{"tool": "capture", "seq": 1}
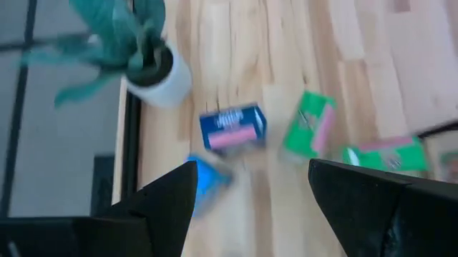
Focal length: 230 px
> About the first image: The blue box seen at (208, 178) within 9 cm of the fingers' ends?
No.
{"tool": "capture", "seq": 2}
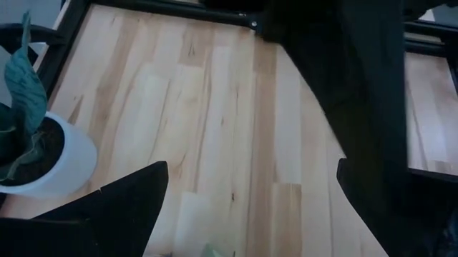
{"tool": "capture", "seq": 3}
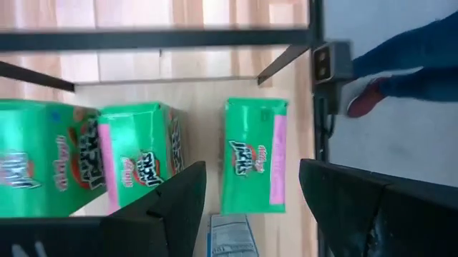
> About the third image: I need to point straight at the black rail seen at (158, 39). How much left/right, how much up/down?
Left: 4.6 cm; up: 5.9 cm.
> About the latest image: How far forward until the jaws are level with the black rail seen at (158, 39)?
2.6 cm.
